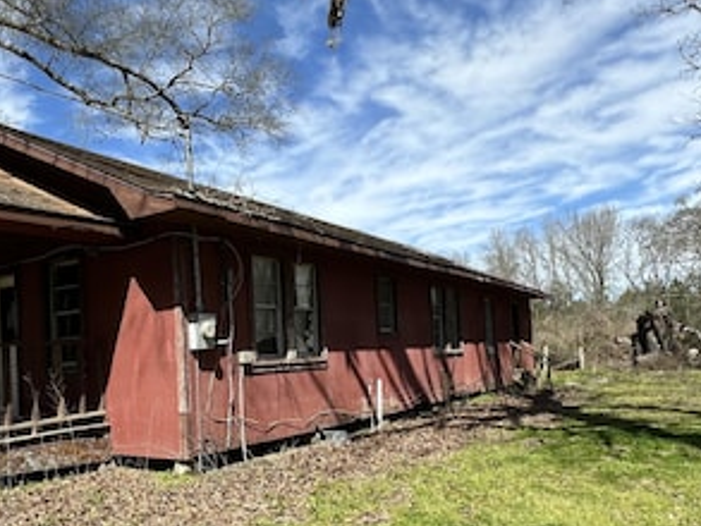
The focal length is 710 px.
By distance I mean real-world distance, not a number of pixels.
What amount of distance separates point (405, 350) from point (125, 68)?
9.73m

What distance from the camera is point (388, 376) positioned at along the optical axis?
12942 millimetres

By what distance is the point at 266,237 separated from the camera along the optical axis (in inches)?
377

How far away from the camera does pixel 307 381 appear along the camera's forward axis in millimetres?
10447

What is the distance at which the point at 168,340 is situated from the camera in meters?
8.40

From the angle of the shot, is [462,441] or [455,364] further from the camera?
[455,364]

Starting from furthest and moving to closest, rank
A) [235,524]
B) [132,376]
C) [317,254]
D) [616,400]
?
[616,400]
[317,254]
[132,376]
[235,524]

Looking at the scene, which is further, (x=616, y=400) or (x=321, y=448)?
(x=616, y=400)

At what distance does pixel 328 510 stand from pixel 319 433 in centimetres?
446

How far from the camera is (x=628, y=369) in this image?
24.9 m

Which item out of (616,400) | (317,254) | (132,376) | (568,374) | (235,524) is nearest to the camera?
(235,524)

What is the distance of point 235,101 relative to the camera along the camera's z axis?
1804cm

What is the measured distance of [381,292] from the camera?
521 inches

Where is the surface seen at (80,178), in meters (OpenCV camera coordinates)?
(-3.46, -1.04, 8.98)

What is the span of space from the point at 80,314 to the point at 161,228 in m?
2.06

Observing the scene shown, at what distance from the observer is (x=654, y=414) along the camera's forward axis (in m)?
12.1

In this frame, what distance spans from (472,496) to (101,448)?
484 cm

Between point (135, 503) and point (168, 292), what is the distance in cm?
270

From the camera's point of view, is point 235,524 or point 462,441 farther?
point 462,441

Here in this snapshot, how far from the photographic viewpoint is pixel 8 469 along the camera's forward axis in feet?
24.6

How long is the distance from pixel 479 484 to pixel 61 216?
544 centimetres

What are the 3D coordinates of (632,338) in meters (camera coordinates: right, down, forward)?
(10.02, 2.86, 26.40)

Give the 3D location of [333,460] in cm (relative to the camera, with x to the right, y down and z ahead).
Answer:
(-23, 248, 866)
